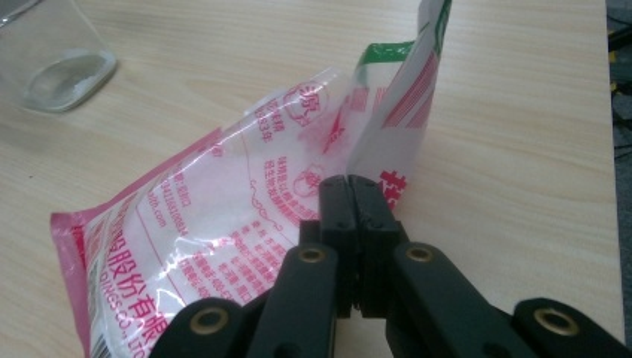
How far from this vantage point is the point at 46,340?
6.12 inches

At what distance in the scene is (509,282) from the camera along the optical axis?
14.6cm

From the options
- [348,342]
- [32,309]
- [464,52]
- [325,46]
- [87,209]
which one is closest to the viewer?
[348,342]

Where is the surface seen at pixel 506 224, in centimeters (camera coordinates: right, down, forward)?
(9.5, 2.3, 16.1)

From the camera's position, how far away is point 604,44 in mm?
219

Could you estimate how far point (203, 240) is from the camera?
0.122 m

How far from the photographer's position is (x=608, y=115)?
0.189 meters

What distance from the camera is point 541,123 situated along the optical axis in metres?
0.191

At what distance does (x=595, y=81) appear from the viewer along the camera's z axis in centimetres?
20.3

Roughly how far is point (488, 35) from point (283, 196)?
210mm

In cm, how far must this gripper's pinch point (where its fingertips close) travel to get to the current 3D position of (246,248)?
4.1

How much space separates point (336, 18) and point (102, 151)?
20.6 centimetres

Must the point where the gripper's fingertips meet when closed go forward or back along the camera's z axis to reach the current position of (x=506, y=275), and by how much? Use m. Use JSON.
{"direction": "forward", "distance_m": 0.036}

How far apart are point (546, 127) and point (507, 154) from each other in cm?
3.2

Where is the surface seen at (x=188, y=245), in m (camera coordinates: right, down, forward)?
(-0.047, 0.025, 0.120)

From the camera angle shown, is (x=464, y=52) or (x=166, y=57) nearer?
(x=464, y=52)

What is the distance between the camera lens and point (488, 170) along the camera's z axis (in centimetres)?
17.8

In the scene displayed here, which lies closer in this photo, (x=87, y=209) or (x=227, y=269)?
(x=227, y=269)

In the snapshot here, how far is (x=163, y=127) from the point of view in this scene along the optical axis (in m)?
0.224

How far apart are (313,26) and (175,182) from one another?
0.629 ft

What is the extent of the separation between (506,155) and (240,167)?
0.480ft

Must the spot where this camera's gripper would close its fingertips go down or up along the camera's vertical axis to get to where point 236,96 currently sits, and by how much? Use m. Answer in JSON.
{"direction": "up", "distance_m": 0.066}

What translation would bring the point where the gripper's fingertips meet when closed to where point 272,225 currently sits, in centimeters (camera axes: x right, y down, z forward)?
(-2.6, 1.2, 1.4)

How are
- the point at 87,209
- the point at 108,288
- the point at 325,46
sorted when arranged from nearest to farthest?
the point at 108,288 < the point at 87,209 < the point at 325,46

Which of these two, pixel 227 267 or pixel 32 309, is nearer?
pixel 227 267

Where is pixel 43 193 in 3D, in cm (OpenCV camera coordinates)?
(-17.3, 0.9, 20.5)

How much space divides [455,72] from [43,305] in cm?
27.8
